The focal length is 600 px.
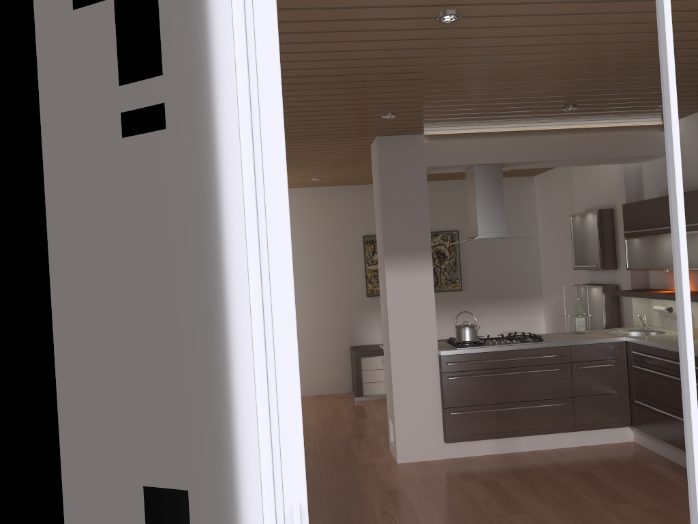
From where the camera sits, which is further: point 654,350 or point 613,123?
point 613,123

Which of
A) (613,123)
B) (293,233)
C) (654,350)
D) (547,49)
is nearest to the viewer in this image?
(547,49)

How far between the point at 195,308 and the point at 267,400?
11.2 inches

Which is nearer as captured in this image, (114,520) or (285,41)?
(114,520)

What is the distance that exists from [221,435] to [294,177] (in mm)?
5628

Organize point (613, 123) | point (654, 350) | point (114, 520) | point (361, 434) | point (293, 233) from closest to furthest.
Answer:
point (114, 520) < point (654, 350) < point (613, 123) < point (361, 434) < point (293, 233)

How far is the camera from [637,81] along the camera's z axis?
3.84m

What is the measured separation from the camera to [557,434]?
5097 millimetres

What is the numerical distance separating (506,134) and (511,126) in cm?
18

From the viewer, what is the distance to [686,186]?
504cm

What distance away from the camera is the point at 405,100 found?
3.95 meters

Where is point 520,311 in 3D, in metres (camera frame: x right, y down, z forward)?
(2.30, 0.66, 8.11)

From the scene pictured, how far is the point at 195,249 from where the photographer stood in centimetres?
146

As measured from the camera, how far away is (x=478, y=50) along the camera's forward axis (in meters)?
3.08

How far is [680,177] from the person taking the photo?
5.27 ft

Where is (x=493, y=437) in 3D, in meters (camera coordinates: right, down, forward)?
(1.19, 1.44, 4.97)

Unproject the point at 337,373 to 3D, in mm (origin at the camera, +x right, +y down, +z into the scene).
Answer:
(-147, 1453, 7882)

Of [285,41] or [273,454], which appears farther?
[285,41]

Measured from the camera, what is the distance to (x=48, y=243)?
1.43 m

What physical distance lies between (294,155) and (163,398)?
4.34m

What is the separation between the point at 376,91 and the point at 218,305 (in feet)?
8.41

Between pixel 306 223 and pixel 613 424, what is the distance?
436cm

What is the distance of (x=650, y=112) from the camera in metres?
4.74
